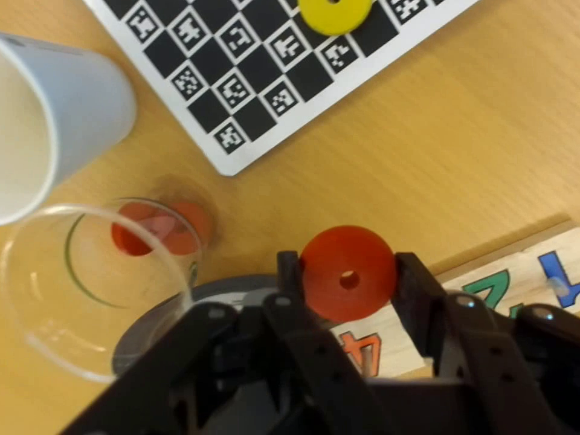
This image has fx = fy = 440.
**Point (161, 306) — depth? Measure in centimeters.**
29.4 centimeters

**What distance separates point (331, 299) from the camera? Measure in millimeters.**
166 millimeters

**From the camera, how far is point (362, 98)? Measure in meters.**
0.258 meters

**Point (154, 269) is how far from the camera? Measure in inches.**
12.5 inches

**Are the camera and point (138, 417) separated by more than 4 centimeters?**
yes

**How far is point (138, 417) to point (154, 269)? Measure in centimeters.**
24.7 centimeters

